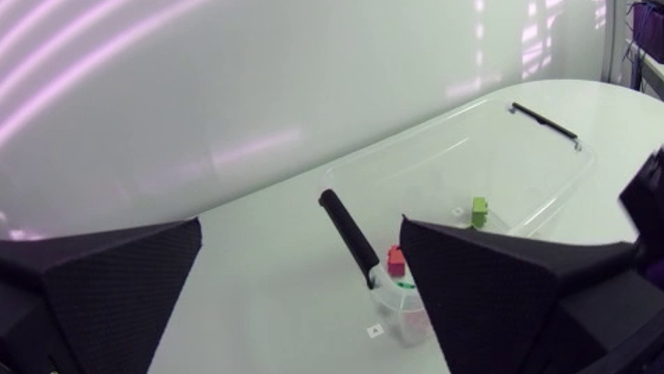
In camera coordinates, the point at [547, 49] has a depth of 79.3 centimeters.
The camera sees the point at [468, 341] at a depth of 7.0 centimeters.
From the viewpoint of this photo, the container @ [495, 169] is 45.4 centimeters away.
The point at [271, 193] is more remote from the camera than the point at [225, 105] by 9.7 centimeters.
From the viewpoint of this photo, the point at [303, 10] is 49.1 centimeters away.
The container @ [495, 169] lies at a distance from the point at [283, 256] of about 36.3 centimeters.
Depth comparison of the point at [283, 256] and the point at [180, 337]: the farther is the point at [283, 256].
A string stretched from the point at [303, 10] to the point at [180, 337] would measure 57.3 centimeters.
